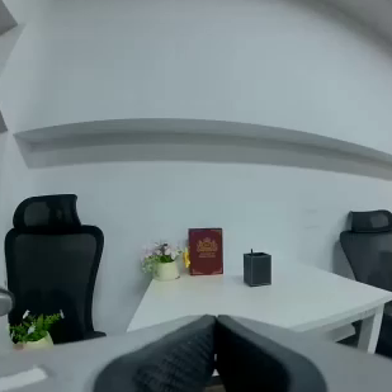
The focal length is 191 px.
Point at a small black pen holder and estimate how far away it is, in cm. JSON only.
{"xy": [256, 268], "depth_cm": 70.0}
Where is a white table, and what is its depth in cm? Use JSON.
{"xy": [305, 297], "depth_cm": 56.9}
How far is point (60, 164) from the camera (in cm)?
79.6
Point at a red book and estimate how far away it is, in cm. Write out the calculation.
Pixel: (206, 253)
Endpoints: (187, 251), (222, 251)
Apparent size = 222 - 187 = 35 px
Real size ≈ 16.6 cm
Distance from the camera = focal length * real size / apparent size = 191 * 16.6 / 35 = 90.6 cm
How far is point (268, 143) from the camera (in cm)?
106.6
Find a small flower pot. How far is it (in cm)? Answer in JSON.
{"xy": [162, 269], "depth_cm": 79.4}
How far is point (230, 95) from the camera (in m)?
0.843
